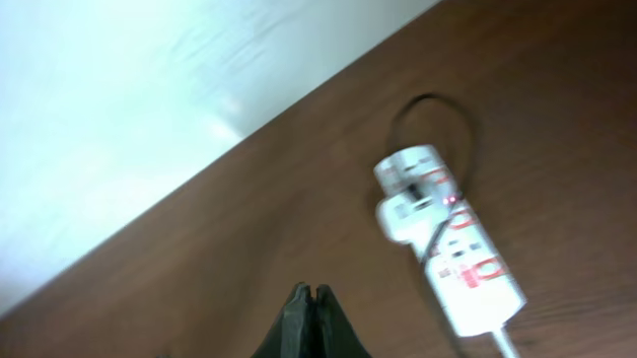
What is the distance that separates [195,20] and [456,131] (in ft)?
1.121

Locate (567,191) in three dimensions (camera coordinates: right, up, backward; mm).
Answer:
(247, -12, -326)

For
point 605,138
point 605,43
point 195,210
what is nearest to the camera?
point 605,138

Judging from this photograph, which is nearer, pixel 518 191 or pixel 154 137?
pixel 518 191

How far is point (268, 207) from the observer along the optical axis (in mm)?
501

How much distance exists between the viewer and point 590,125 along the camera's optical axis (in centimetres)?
33.6

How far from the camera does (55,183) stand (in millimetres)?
521

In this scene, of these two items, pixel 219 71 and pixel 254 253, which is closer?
pixel 219 71

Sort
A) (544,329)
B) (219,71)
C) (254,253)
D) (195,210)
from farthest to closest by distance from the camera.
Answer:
1. (195,210)
2. (254,253)
3. (219,71)
4. (544,329)

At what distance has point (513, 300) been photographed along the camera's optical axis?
0.298 metres

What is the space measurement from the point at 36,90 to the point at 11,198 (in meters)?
0.238

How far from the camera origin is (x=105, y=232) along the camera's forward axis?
67.3 cm

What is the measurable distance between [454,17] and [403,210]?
302mm

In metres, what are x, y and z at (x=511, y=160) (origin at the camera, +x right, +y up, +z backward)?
(0.211, 0.020, -0.360)

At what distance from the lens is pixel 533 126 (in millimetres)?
362

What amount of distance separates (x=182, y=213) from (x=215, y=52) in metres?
0.302

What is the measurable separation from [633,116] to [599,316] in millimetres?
196

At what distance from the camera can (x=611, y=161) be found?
0.318 m

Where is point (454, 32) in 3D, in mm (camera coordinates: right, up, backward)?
(186, 200, -449)

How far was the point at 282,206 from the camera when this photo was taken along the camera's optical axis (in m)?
0.489

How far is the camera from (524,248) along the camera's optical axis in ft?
1.072

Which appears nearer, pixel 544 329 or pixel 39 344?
pixel 544 329

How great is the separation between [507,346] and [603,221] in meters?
0.146
